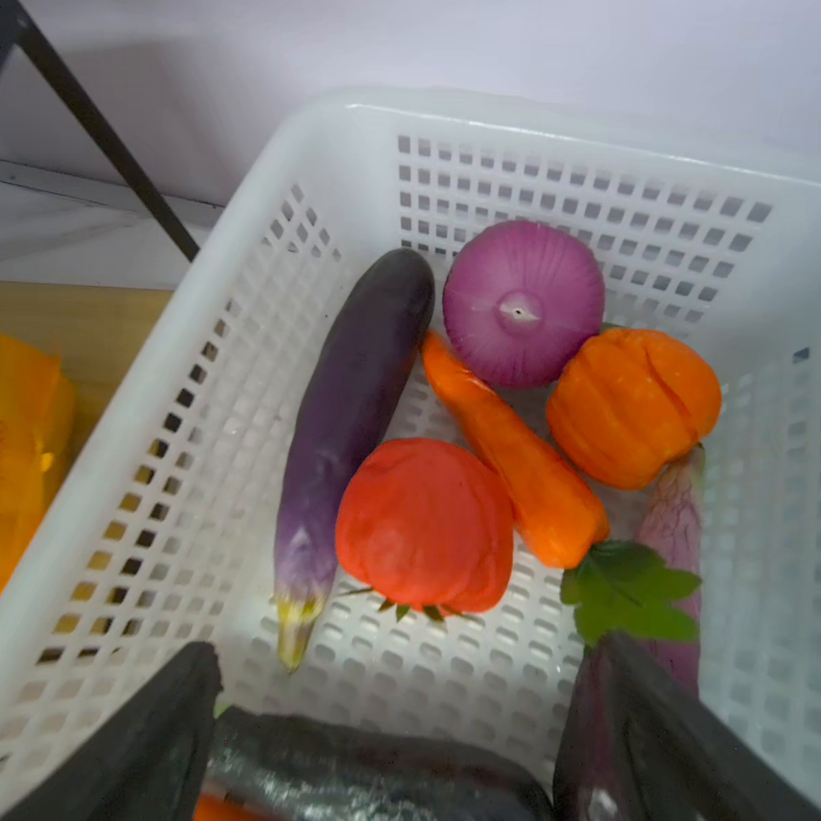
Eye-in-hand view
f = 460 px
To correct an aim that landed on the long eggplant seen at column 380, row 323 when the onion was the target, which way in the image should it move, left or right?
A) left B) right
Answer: B)
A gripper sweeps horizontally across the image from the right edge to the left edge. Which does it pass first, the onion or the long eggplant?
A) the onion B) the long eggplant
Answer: A)
